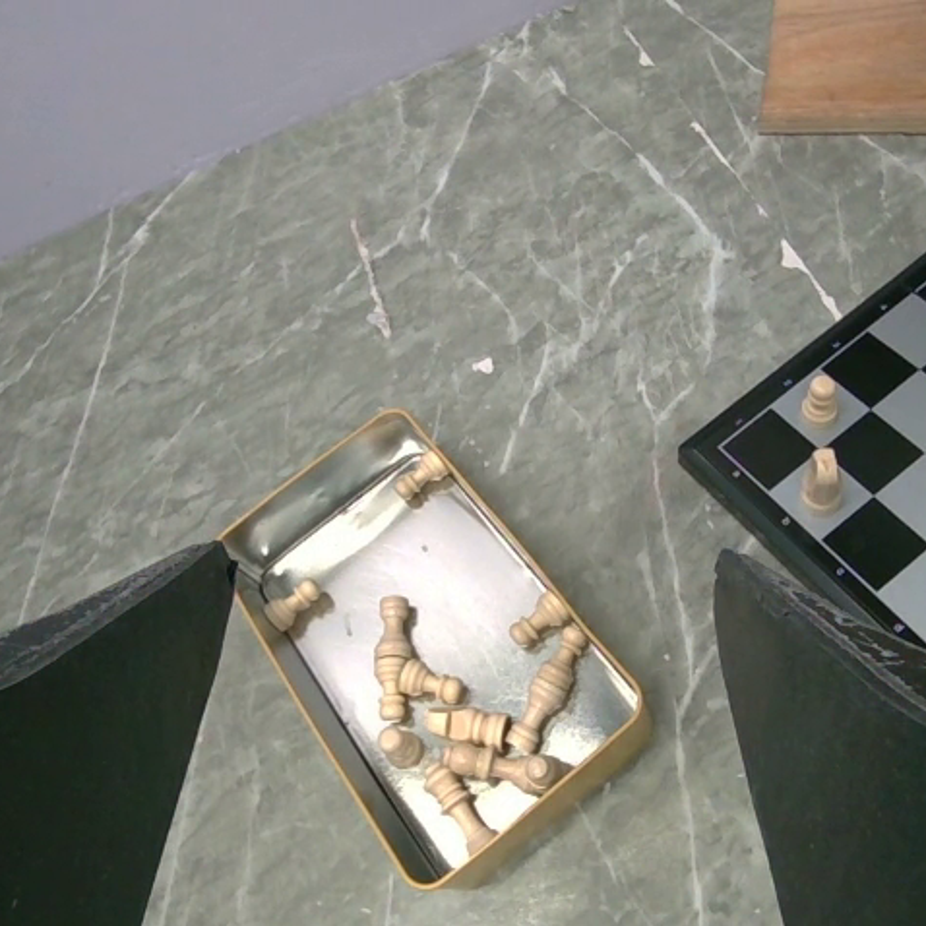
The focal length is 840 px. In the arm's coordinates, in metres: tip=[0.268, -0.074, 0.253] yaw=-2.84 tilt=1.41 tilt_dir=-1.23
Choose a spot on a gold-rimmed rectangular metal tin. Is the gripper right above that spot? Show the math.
Gold-rimmed rectangular metal tin: pixel (338, 533)
Spot straight below the gripper: (608, 780)
Gap right in the picture ≈ -0.135 m
Gap up in the picture ≈ 0.128 m
Picture right, in the arm's axes = (cos(yaw), sin(yaw)) = (cos(-2.84), sin(-2.84)) = (-0.955, -0.297)
Picture up, in the arm's axes = (-sin(yaw), cos(yaw)) = (0.297, -0.955)
Move = gap right · picture right + gap up · picture up = -0.135 · (-0.955, -0.297) + 0.128 · (0.297, -0.955) = (0.167, -0.082) m
Target = tip + move = (0.268, -0.074) + (0.167, -0.082) = (0.435, -0.156) m
Distance to move = √(0.167² + (-0.082)²) = 0.186 m
Lined up (within 0.02 m)? 0.186 ≥ 0.02, so no
